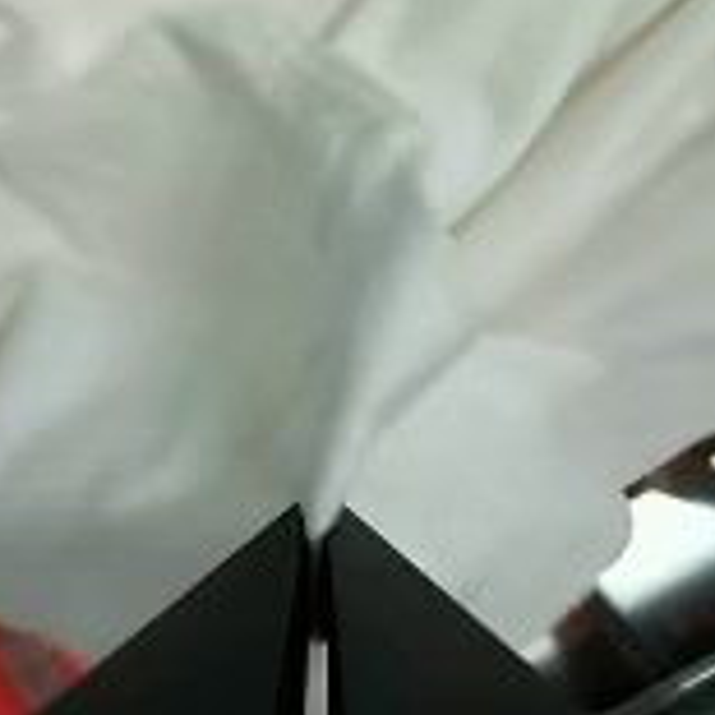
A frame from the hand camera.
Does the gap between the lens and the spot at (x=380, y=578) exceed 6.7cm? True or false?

true

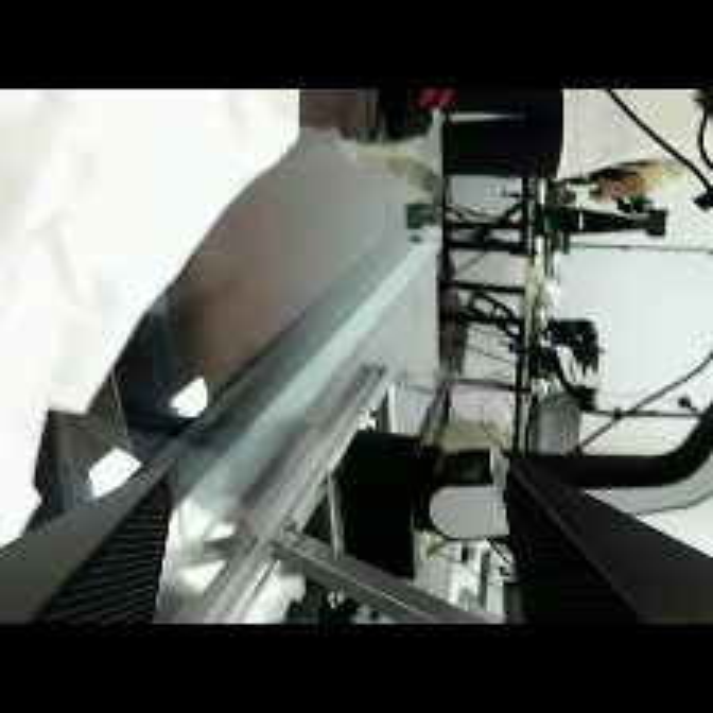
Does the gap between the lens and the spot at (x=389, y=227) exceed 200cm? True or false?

false

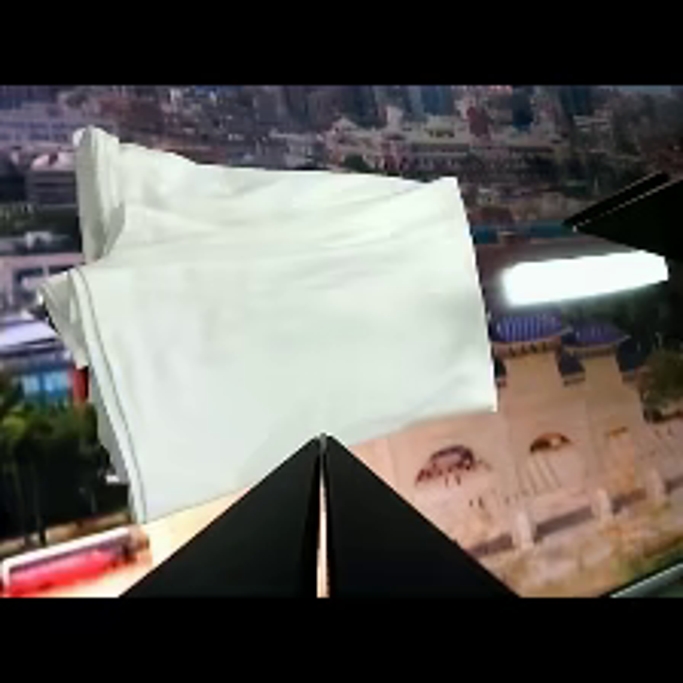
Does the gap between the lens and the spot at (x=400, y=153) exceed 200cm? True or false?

false

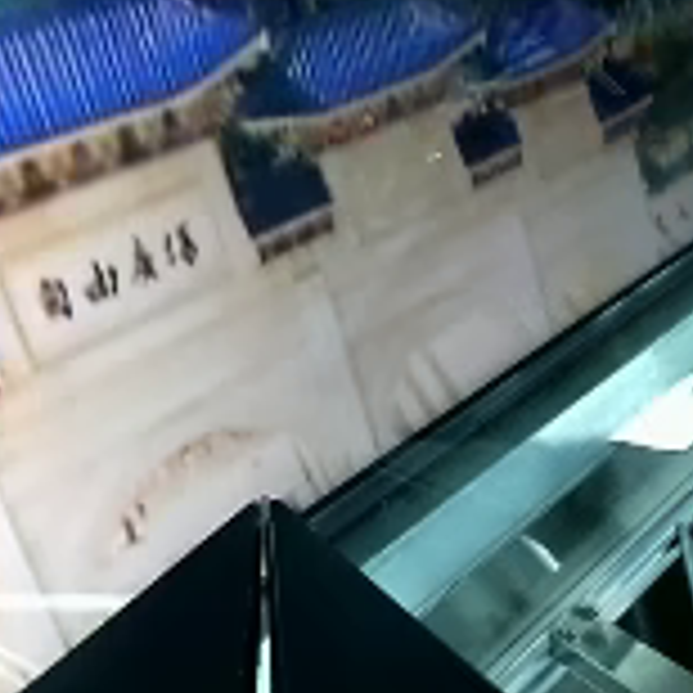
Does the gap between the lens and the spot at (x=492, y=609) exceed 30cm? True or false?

true

